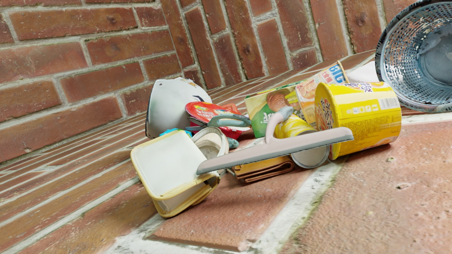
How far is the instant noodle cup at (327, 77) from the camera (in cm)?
74.1
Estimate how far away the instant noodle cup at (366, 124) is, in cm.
56.9
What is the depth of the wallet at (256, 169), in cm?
63.5
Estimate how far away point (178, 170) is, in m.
0.570
